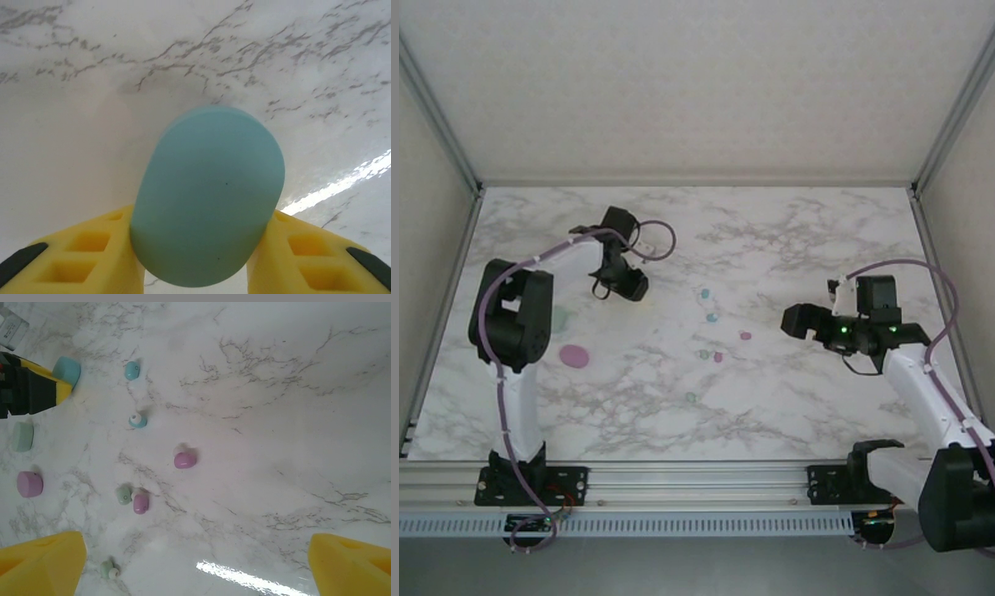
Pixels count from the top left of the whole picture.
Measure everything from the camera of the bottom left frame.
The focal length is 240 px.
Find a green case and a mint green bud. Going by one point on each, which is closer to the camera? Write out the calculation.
Green case: pixel (22, 436), depth ≈ 45.6 cm
Mint green bud: pixel (124, 495), depth ≈ 27.8 cm
Comparison: 27.8 < 45.6
Answer: mint green bud
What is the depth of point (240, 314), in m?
0.214
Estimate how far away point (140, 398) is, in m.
0.289
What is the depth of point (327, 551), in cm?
8.0
